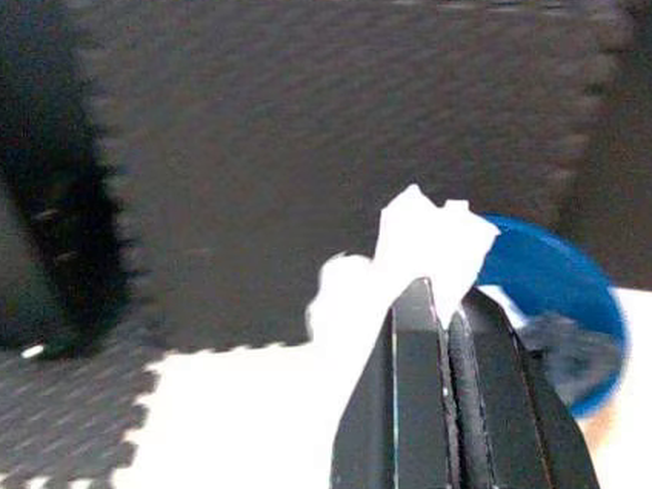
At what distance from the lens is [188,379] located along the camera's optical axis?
0.94m

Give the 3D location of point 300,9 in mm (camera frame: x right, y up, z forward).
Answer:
(-24, 231, 605)

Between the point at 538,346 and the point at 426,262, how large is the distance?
690 mm

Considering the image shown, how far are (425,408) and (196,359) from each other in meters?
0.92

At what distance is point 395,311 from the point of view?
0.09 meters

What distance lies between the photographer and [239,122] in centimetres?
69.6

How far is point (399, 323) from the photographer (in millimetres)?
87

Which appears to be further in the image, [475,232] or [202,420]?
[202,420]

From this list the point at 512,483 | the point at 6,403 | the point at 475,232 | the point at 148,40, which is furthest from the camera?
the point at 6,403

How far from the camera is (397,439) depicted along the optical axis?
0.233 feet

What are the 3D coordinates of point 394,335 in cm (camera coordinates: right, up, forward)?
(1.0, -1.2, 8.5)

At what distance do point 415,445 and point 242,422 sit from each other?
0.87m

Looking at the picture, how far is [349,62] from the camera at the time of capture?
24.95 inches

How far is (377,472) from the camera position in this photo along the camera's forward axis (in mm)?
69

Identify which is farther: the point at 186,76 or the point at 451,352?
the point at 186,76

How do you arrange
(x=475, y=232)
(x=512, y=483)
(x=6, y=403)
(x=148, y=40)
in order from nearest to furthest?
(x=512, y=483) → (x=475, y=232) → (x=148, y=40) → (x=6, y=403)

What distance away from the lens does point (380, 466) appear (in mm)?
69

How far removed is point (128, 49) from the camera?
64.3 cm

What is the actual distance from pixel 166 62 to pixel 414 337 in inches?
24.59

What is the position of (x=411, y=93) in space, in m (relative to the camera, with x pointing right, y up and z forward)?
(0.093, 0.164, 0.660)

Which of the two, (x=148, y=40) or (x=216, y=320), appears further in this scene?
(x=216, y=320)

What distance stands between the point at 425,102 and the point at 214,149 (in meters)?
0.25

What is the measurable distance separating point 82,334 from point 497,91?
2.233 ft
